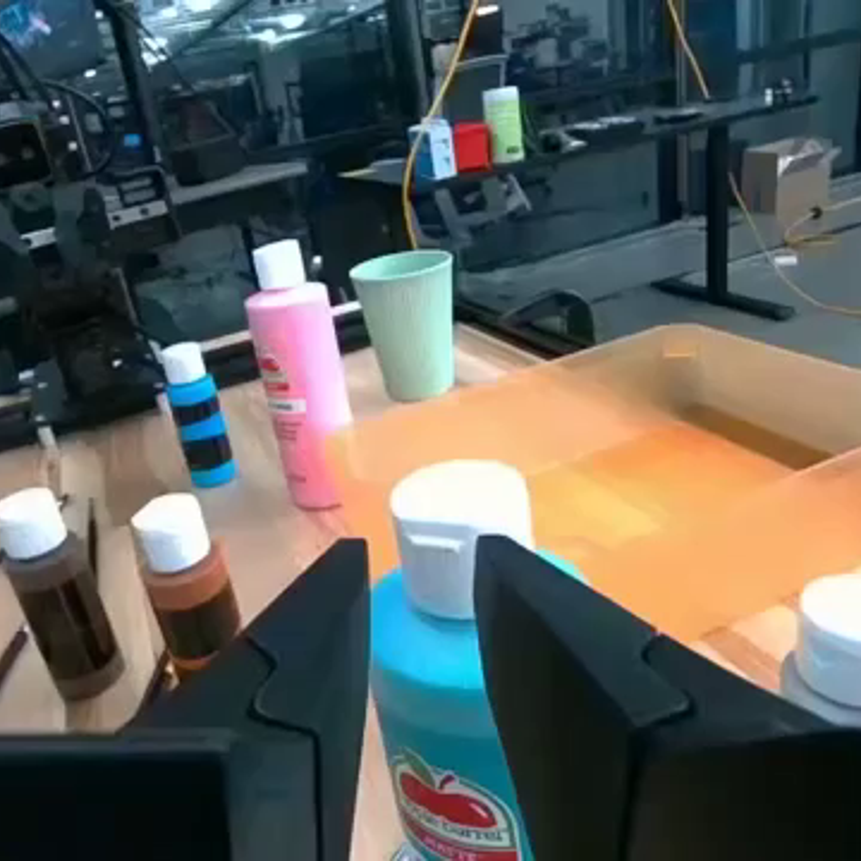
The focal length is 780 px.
Using a depth slice that isolates whichever of the small teal bottle located at 192,386 and the white cap located at 465,501 is nearer, would the slice exclude the white cap located at 465,501?
1. no
2. yes
Answer: 1
If a laser dot intended for the white cap located at 465,501 fell on the small teal bottle located at 192,386, would the dot be off to the left or right of where it should be?
1. right
2. left
Answer: 2
If an outpainting tool extended the scene outward past the small teal bottle located at 192,386, away from the white cap located at 465,501, which border would grow, left or right?
1. right
2. left
Answer: 2
In a depth map where nearer surfaces are rendered brighter, which of the white cap located at 465,501 or the small teal bottle located at 192,386 would appear darker?
1. the white cap
2. the small teal bottle
Answer: 2
